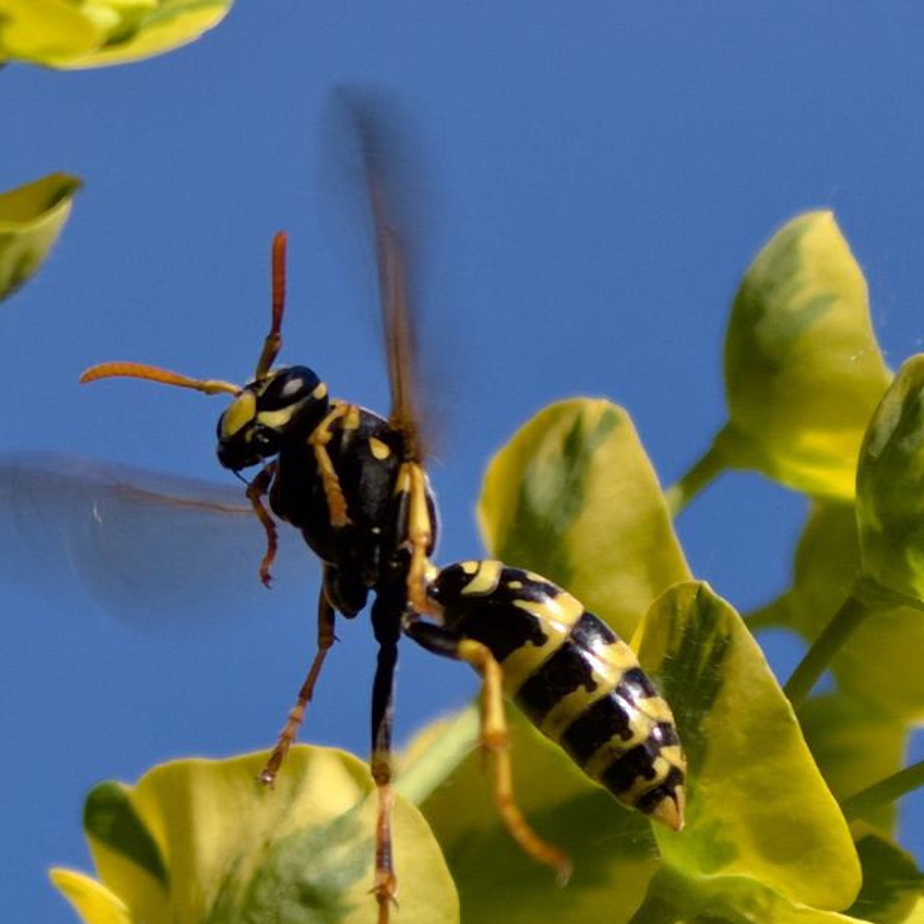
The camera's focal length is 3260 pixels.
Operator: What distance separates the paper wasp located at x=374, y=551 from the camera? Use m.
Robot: 0.088 meters
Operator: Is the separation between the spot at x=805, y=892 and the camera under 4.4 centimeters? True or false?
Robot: False
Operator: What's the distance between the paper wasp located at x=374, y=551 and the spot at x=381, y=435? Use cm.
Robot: 0.3 centimeters
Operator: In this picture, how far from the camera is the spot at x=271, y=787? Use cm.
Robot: 7.7 centimeters
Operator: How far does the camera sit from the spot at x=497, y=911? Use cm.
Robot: 8.2 centimeters
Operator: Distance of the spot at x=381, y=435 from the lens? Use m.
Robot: 0.089 meters
